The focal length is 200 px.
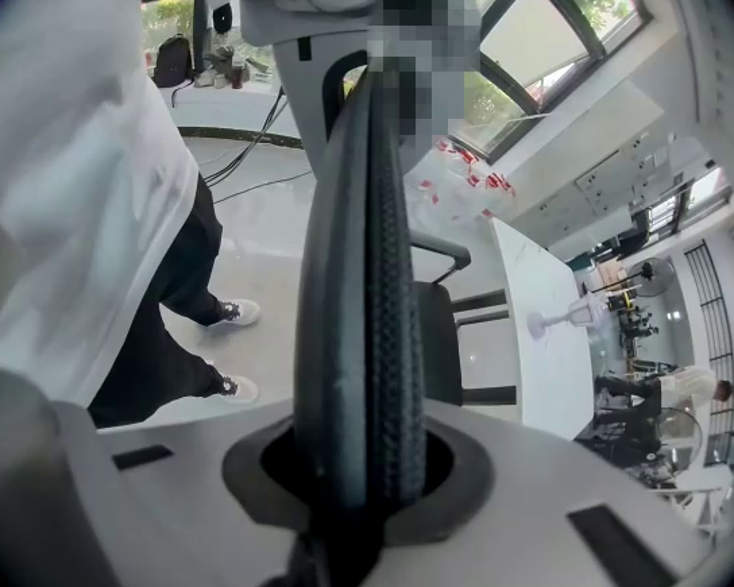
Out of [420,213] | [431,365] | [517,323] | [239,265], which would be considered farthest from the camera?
[420,213]

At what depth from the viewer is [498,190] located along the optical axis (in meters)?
1.297

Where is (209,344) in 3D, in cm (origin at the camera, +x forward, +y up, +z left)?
(78.0, -24.2, 72.3)

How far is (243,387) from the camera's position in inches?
31.12

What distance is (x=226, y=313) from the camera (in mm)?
780

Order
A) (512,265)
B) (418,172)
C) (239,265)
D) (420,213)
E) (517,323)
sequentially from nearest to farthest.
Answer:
(517,323), (512,265), (239,265), (418,172), (420,213)

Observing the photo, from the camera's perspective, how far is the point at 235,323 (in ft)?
2.765

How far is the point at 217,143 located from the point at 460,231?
2.096 m

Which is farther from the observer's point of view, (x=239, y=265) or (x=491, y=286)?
(x=491, y=286)

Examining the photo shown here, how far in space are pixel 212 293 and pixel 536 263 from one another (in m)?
1.352

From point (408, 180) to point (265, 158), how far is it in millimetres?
1072

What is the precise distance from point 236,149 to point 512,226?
7.635 feet

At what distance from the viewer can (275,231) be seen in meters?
1.062

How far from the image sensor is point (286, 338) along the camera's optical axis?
36.57 inches

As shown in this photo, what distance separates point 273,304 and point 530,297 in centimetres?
103.7

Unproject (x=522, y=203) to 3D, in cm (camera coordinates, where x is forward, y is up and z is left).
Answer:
(137.7, 74.8, -131.1)

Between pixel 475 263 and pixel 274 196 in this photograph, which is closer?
pixel 274 196

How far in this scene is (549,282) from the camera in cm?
57.5

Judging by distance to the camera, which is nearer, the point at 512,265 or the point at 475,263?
the point at 512,265

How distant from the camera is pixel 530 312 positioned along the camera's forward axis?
1.527ft

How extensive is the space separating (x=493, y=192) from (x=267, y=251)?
1560 mm

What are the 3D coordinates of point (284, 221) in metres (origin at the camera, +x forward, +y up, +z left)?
(1.098, 0.421, 0.487)

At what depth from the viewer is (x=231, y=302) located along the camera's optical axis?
0.832 m
